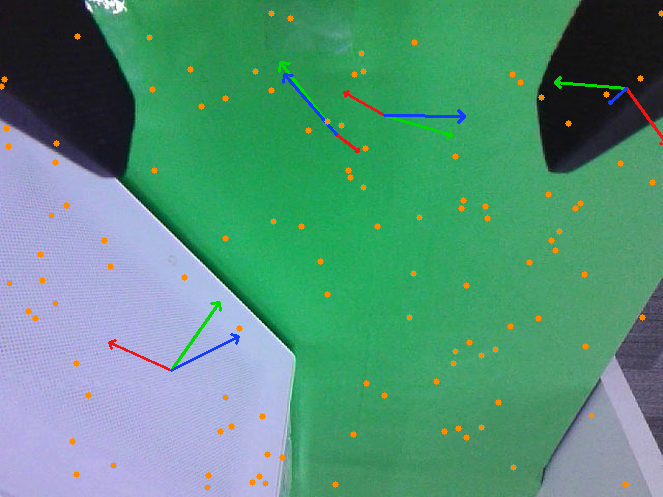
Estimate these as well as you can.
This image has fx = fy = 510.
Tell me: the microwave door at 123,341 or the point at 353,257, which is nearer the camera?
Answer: The microwave door at 123,341
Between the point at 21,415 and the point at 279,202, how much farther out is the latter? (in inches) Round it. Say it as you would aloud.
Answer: Six inches
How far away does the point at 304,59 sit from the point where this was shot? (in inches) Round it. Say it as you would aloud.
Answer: Fourteen inches
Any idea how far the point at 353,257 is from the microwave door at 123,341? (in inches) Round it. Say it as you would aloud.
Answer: Eight inches
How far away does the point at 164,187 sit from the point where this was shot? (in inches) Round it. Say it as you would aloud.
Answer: Sixteen inches
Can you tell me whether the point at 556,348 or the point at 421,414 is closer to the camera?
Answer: The point at 556,348
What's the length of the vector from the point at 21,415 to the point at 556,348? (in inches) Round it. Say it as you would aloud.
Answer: Nineteen inches
